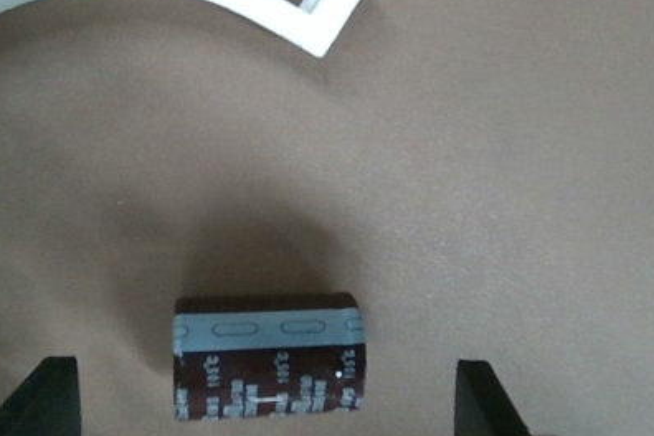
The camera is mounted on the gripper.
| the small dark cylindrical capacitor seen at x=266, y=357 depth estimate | 14.3cm. |
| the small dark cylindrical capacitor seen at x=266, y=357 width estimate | 2.6cm. |
